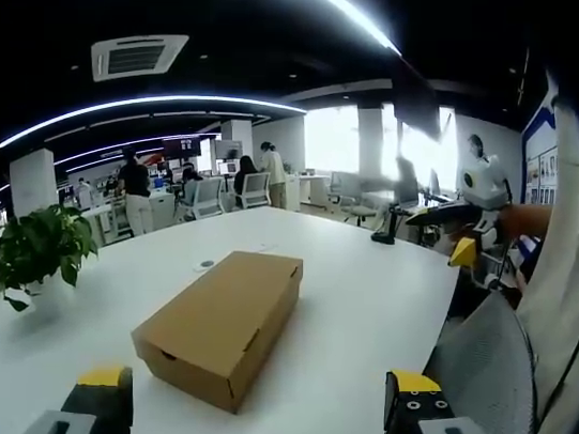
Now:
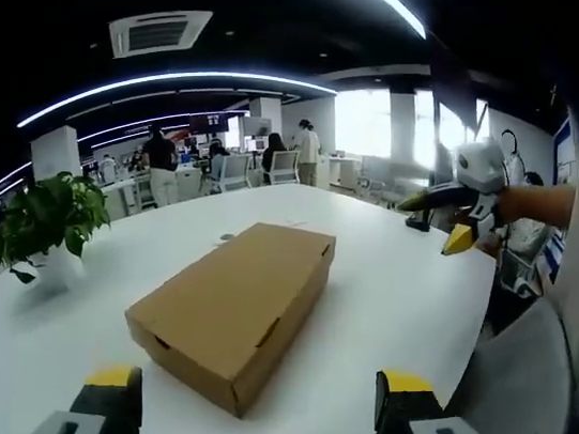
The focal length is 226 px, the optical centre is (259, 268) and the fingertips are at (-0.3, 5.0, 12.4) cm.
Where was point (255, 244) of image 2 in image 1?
[234, 271]
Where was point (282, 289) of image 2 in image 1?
[259, 306]
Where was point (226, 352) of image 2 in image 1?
[220, 356]
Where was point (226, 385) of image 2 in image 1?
[223, 382]
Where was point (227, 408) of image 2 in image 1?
[222, 406]
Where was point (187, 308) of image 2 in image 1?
[185, 327]
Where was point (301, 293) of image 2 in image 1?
[276, 308]
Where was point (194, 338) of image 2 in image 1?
[193, 349]
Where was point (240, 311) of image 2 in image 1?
[228, 326]
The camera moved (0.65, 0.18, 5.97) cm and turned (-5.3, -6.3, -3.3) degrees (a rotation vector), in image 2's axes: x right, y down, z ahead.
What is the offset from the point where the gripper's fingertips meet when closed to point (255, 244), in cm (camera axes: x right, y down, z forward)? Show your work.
Same point in image 1: (234, 271)
Lens distortion: small
With the camera's turn undone = (234, 271) rotated by (5.3, 6.3, 3.3) degrees = (259, 249)
Disparity in y = 249 - 244 = 5 px, too small to triangulate
Depth: about 35.0 cm
Right of the camera = (x - centre x) * depth / focal length = (255 - 259) * 35.0 / 226 = -0.6 cm
Down from the camera = (y - centre y) * depth / focal length = (244 - 268) * 35.0 / 226 = -3.7 cm
From the fingertips = (right, down, depth) - fingertips = (-0.6, -3.7, 35.0) - (-0.3, 5.0, 12.4) = (-0.3, -8.7, 22.6) cm
Would closing now pinch that exact spot? no
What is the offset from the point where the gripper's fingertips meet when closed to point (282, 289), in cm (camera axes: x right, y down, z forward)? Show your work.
Same point in image 1: (259, 306)
Lens distortion: small
With the camera's turn undone = (259, 306) rotated by (5.3, 6.3, 3.3) degrees = (282, 286)
Disparity in y = 286 - 289 = -3 px, too small to triangulate
Depth: about 24.8 cm
Right of the camera = (x - centre x) * depth / focal length = (282 - 259) * 24.8 / 226 = 2.5 cm
Down from the camera = (y - centre y) * depth / focal length = (289 - 268) * 24.8 / 226 = 2.3 cm
From the fingertips = (right, down, depth) - fingertips = (2.5, 2.3, 24.8) - (-0.3, 5.0, 12.4) = (2.8, -2.7, 12.4) cm
Would closing now pinch that exact spot? no
